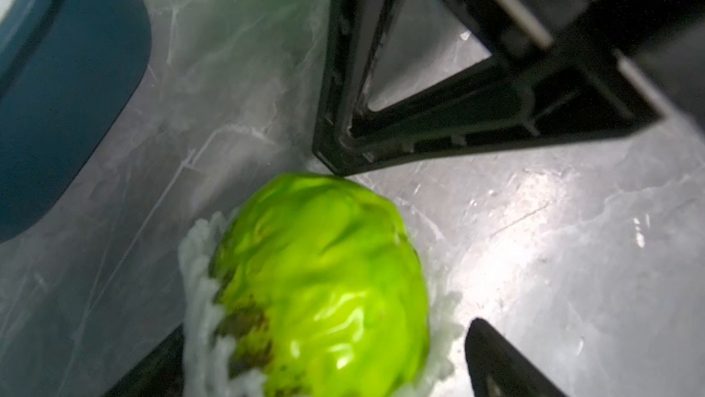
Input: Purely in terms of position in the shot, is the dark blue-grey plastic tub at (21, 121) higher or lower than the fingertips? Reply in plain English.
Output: In the shot, the dark blue-grey plastic tub at (21, 121) appears higher than the fingertips.
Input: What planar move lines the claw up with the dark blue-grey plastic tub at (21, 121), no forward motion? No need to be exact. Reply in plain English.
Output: 11 centimetres to the left and 5 centimetres up to line up with the dark blue-grey plastic tub.
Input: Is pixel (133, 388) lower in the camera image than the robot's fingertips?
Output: Yes.
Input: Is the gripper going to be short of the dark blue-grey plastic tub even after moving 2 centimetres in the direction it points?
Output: Yes
